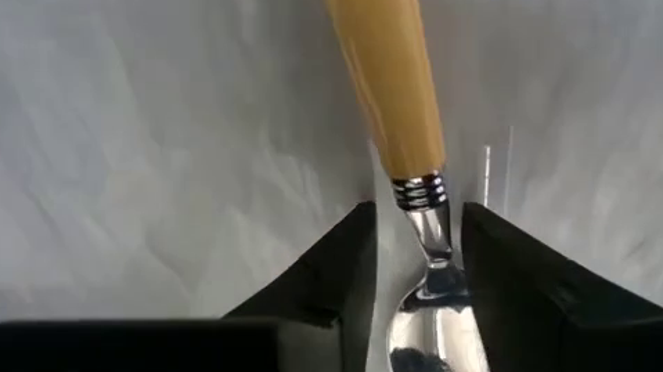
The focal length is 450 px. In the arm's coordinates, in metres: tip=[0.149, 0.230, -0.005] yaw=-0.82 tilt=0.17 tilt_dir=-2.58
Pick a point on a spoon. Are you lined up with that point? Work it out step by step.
Spoon: pixel (410, 168)
Spot straight below the gripper: (431, 229)
Gap right in the picture: about -0.006 m
Gap up in the picture: about 0.020 m
Picture right, in the arm's axes = (cos(yaw), sin(yaw)) = (cos(-0.82), sin(-0.82)) = (0.682, -0.731)
Picture up, in the arm's axes = (-sin(yaw), cos(yaw)) = (0.731, 0.682)
Move = gap right * picture right + gap up * picture up = -0.006 * (0.682, -0.731) + 0.020 * (0.731, 0.682) = (0.011, 0.018) m
Goal = tip + move = (0.149, 0.230) + (0.011, 0.018) = (0.160, 0.248) m
Length of the move = sqrt(0.011^2 + 0.018^2) = 0.021 m
Lined up (within 0.02 m)? 0.021 >= 0.02, so no
